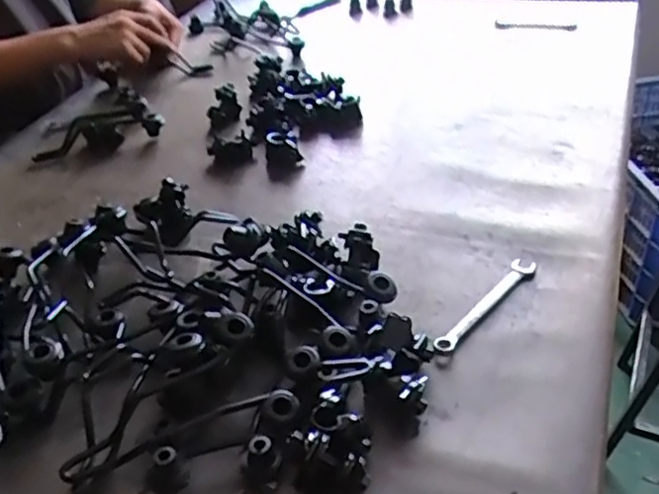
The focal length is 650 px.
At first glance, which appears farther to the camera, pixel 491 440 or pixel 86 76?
pixel 86 76

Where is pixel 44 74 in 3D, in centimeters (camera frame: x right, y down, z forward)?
(-47.6, -28.8, 108.7)

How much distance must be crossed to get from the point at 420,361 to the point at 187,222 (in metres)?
0.339

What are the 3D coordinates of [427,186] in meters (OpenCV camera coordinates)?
(0.130, -0.080, 0.857)

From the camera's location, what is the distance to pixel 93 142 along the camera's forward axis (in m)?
0.972

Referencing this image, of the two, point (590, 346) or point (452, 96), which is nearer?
point (590, 346)

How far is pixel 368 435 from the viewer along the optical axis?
54.9 centimetres

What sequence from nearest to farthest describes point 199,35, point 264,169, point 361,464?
point 361,464
point 264,169
point 199,35

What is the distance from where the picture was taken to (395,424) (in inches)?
22.14

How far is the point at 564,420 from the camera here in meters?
0.573

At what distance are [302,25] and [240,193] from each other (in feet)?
2.280

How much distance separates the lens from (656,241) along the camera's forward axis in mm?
1544

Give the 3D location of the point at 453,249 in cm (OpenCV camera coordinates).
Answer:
(14.6, 0.3, 76.7)

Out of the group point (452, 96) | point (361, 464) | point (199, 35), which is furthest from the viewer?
point (452, 96)

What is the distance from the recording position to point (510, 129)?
96.9 centimetres

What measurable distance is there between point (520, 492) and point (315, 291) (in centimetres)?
27.3

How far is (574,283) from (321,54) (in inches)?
39.00

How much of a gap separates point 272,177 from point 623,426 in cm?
87.3

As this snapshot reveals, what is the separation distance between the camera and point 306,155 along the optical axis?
36.09 inches

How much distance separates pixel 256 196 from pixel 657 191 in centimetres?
113.0

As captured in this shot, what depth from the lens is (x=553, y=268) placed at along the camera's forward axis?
729mm

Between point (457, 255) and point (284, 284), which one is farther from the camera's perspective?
point (457, 255)

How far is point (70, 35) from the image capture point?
3.354 feet
